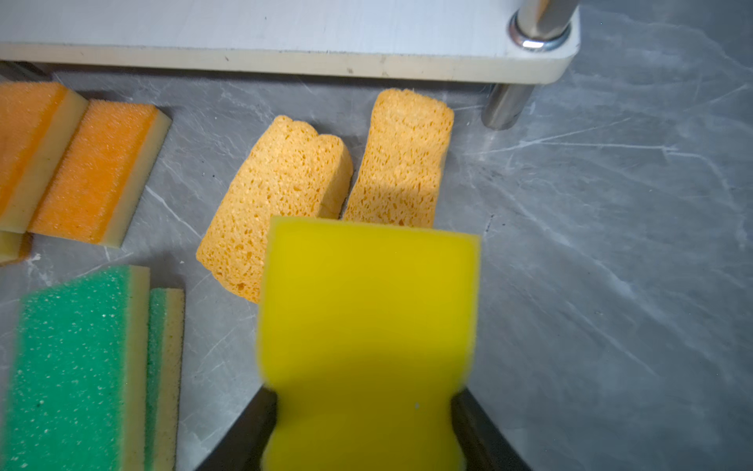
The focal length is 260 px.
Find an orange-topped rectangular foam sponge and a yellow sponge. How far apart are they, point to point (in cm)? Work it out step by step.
Orange-topped rectangular foam sponge: at (87, 207), depth ≈ 20.3 cm
Yellow sponge: at (367, 308), depth ≈ 8.4 cm
Offset in the image plane ≈ 21.9 cm
Depth offset = 20.3 − 8.4 = 11.9 cm
Straight-line distance = √(offset in the image plane² + depth offset²) = √(21.9² + 11.9²) = 24.9 cm
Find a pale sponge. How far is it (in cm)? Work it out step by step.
Position in the image: (294, 175)
Opposite edges: (227, 288), (325, 135)
Apparent size = √((325 − 227)² + (288 − 135)²) = 182 px
Real size ≈ 10.9 cm
Distance from the camera = focal length × real size / apparent size = 260 × 10.9 / 182 = 15.6 cm
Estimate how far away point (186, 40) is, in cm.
17.5
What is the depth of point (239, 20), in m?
0.173
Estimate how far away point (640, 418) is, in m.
0.142
